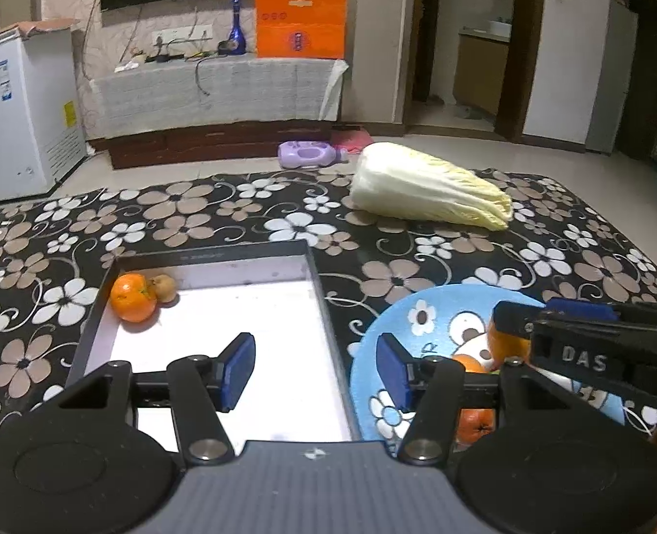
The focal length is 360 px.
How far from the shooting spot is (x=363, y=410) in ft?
0.661

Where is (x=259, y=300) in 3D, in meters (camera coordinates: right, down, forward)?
(-0.059, 0.029, 0.306)

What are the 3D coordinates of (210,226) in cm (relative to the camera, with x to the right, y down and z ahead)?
(-13.6, -4.6, 40.2)

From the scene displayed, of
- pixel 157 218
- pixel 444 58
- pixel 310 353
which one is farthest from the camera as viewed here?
pixel 444 58

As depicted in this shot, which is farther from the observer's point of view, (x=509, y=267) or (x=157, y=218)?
(x=157, y=218)

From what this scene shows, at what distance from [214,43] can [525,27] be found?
6.935 ft

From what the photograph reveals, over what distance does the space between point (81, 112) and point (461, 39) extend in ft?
10.668

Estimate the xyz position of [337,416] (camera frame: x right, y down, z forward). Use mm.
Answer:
(6, 98, 224)

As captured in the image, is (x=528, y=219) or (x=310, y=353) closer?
(x=310, y=353)

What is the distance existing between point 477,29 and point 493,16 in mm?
269

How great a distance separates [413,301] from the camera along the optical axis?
0.898ft

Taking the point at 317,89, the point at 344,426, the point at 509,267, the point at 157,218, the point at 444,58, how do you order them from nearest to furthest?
1. the point at 344,426
2. the point at 509,267
3. the point at 157,218
4. the point at 317,89
5. the point at 444,58

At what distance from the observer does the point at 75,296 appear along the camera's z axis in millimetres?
293

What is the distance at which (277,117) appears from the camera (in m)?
1.618

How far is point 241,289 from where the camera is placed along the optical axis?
31.5 cm

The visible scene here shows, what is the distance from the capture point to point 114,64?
62.15 inches

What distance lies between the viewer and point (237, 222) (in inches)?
16.19

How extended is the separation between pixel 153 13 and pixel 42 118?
0.835 metres

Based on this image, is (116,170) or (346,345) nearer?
(346,345)

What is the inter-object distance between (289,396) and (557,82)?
2977 millimetres

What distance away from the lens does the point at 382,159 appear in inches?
15.35

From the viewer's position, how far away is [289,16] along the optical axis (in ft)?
4.368

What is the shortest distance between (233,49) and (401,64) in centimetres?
98.7
